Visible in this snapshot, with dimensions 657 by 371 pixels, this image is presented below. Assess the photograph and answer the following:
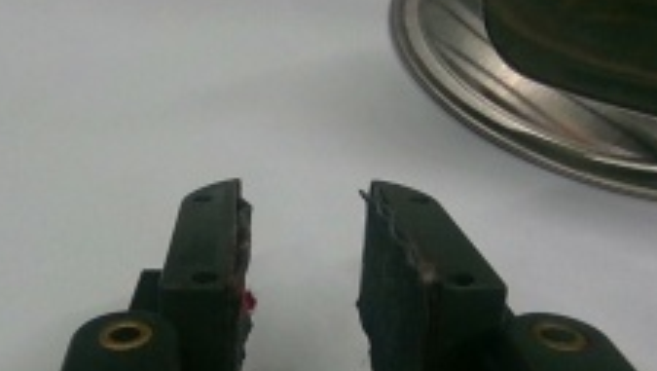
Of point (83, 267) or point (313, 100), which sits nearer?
point (83, 267)

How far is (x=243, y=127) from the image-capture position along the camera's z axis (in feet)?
0.591

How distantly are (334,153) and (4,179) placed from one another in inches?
3.50

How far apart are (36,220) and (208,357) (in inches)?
3.85

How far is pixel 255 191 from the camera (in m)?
0.163

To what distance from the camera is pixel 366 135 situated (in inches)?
7.13

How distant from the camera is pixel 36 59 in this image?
7.70 inches

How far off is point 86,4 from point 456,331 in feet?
0.637

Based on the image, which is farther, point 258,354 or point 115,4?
point 115,4

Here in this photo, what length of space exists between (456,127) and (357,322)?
0.072 metres

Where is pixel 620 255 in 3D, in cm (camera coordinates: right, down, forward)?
(6.8, 1.7, 15.8)

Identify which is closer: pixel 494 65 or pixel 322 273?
pixel 322 273

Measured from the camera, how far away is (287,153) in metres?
0.174

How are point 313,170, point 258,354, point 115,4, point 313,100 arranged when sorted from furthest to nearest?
1. point 115,4
2. point 313,100
3. point 313,170
4. point 258,354

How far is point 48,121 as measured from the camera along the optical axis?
177 millimetres

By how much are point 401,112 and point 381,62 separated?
25 mm

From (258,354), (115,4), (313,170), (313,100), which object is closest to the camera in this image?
(258,354)

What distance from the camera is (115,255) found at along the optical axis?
0.145 meters

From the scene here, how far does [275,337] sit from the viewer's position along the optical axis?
13.4 centimetres

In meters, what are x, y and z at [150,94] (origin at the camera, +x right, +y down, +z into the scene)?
(-0.054, -0.027, 0.187)

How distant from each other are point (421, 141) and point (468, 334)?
11.0 centimetres

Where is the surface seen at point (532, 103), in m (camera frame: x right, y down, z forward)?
(0.056, -0.023, 0.188)

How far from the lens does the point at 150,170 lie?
165mm
